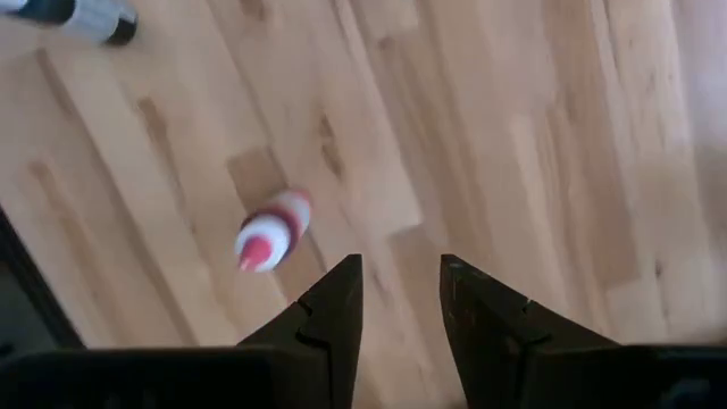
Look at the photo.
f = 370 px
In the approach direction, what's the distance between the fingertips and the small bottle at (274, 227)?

3.7 in

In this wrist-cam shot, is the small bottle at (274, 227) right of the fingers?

no

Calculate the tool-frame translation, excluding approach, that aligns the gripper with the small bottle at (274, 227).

left 2.5 in; down 1.1 in

